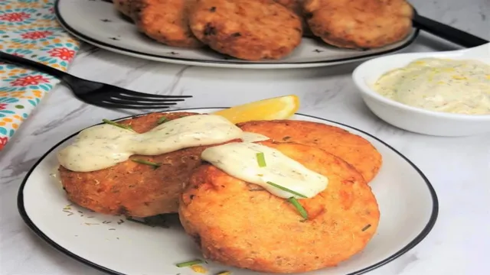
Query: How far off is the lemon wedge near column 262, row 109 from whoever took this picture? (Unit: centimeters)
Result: The camera is 47.2 cm from the lemon wedge near column 262, row 109.
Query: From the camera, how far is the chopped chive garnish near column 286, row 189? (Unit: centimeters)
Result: The camera is 36.8 cm from the chopped chive garnish near column 286, row 189.
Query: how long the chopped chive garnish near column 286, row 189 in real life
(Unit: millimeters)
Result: Looks like 16 mm.
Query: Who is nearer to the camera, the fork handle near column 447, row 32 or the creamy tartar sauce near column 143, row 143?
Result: It's the creamy tartar sauce.
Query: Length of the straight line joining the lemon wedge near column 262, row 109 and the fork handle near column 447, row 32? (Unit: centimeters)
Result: About 20.0 cm.
